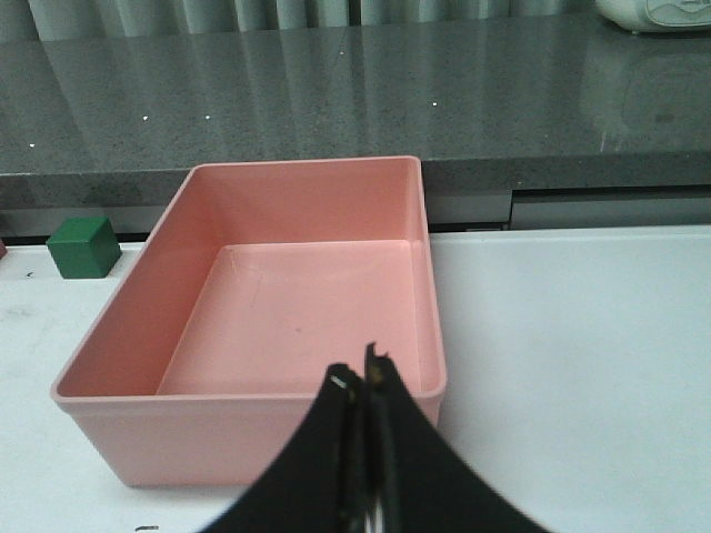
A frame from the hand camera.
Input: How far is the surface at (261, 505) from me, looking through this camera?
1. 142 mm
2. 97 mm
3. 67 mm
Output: 3.
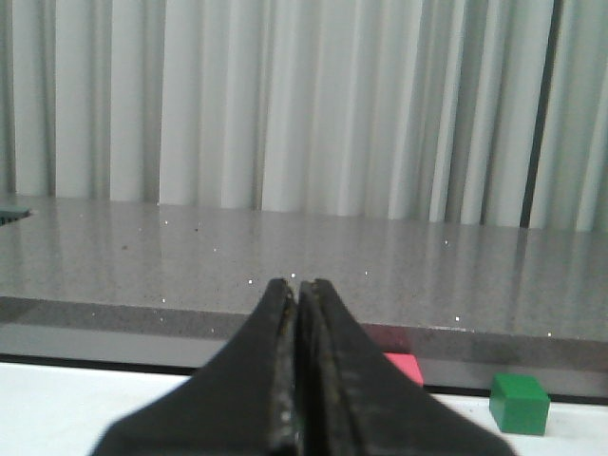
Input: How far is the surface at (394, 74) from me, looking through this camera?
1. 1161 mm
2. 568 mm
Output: 1.
